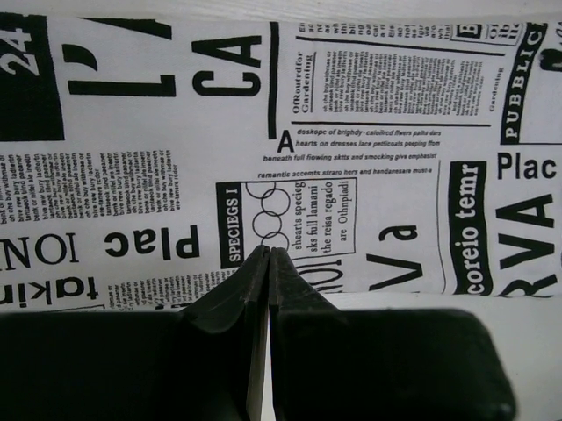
From the lens, pixel (464, 174) is about 26.6 centimetres away.
The flat cloth at (351, 132) appears at a camera distance of 23.7 centimetres.
Comparing pixel (341, 199) with pixel (144, 210), the object at greater depth is pixel (341, 199).
